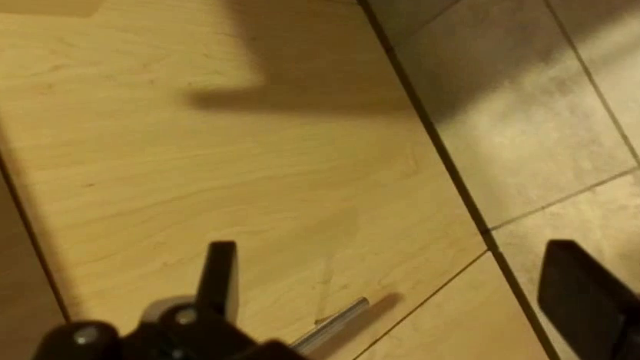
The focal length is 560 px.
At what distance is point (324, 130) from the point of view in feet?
2.084

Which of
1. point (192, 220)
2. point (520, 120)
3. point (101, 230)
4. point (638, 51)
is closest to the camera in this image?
point (101, 230)

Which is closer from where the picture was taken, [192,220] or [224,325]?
[224,325]

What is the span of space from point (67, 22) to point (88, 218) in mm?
167

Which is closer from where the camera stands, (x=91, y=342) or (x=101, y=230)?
(x=91, y=342)

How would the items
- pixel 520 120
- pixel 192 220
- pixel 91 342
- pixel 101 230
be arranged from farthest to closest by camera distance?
1. pixel 520 120
2. pixel 192 220
3. pixel 101 230
4. pixel 91 342

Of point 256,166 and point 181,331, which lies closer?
point 181,331

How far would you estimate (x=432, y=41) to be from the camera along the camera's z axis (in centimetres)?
92.6

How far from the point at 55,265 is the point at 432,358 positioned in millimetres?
396

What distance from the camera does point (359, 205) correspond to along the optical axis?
2.033 feet

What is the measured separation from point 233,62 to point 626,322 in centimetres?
49.3

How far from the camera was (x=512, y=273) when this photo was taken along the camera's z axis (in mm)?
912

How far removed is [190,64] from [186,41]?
0.088 feet

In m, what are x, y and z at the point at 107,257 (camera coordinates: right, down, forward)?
(-0.143, 0.052, 0.369)

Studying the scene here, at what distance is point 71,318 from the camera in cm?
33.6

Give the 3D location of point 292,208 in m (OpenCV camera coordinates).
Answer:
(-0.027, 0.027, 0.533)

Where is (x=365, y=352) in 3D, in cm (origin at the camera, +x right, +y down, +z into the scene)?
(4.1, 16.0, 51.6)

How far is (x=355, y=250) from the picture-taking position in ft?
1.886

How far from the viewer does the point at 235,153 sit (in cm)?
50.8

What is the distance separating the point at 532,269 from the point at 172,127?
0.652 m

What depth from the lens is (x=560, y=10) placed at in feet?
2.700

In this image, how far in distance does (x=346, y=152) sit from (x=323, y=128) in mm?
39

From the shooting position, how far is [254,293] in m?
0.449
